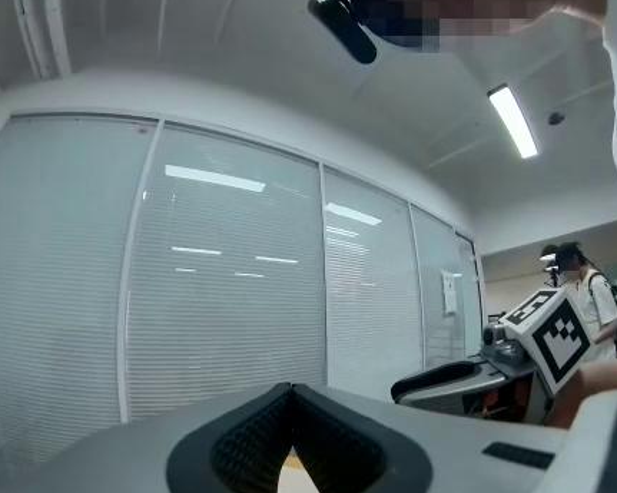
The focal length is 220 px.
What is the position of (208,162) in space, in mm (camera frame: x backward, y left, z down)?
(-1192, 586, -514)

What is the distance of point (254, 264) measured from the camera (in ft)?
3.828

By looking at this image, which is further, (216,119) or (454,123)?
(454,123)

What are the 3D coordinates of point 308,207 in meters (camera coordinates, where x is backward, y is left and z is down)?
(-1.497, -0.001, -0.273)

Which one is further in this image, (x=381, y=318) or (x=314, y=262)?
(x=381, y=318)

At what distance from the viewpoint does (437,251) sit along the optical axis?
7.992 feet

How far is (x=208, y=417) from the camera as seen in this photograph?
0.058 m

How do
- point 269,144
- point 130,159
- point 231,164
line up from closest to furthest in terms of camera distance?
point 130,159
point 231,164
point 269,144

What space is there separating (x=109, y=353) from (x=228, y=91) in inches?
73.13

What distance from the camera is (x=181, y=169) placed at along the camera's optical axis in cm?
109.1

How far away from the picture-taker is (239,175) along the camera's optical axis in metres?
1.280

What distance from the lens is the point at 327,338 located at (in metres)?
1.280

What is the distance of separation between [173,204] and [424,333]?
7.686 ft

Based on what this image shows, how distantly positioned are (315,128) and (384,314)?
167.6 cm

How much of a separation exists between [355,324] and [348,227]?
731 mm

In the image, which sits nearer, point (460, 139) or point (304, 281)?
point (304, 281)

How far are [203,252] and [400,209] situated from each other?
6.241 feet

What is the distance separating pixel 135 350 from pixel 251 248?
78.5 centimetres

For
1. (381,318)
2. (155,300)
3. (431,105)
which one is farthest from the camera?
(431,105)

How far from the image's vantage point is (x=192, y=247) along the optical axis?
1.014 m

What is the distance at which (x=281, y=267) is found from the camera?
1252 mm

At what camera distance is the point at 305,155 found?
1.600 metres

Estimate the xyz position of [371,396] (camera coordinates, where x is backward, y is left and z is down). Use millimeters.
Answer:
(-1373, -498, 1115)
